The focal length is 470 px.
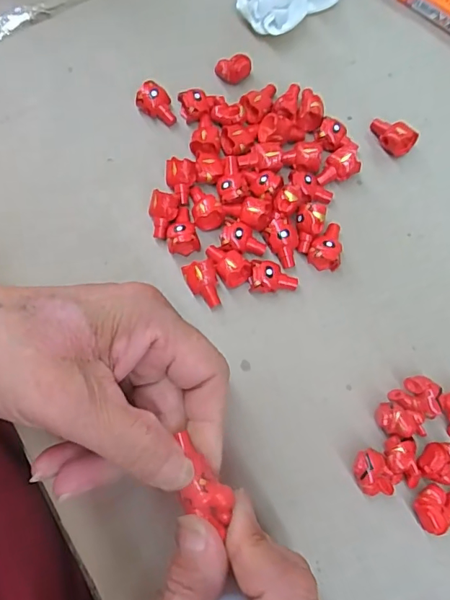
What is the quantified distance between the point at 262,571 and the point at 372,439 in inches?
3.82

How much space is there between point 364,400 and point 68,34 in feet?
0.93

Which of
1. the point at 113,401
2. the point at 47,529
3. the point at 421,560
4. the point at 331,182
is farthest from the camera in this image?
the point at 331,182

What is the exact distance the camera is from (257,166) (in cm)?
26.3

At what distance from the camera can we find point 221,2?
0.984 ft

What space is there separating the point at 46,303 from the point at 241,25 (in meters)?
0.22

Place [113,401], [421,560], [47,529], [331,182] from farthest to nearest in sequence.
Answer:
[331,182]
[47,529]
[421,560]
[113,401]

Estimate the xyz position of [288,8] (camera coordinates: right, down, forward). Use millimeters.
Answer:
(38, -175, 285)

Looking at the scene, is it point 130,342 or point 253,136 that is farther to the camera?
point 253,136

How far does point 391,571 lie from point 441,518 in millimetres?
33

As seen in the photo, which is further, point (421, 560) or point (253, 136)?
point (253, 136)

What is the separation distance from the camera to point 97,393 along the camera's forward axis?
0.17m

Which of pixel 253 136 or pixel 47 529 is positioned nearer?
pixel 47 529

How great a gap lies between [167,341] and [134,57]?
0.20m

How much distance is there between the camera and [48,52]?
29.7cm

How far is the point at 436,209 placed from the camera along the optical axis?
26.9 cm

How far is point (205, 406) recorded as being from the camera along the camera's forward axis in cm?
19.4

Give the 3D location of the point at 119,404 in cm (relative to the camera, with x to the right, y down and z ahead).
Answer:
(-3.9, 3.8, 17.4)

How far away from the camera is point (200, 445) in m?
0.19

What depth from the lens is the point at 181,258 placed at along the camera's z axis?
0.853 ft

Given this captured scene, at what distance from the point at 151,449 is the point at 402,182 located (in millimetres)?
206

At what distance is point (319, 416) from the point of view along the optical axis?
0.24 m

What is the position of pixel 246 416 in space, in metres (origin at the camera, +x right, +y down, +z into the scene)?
(0.011, 0.058, 0.237)
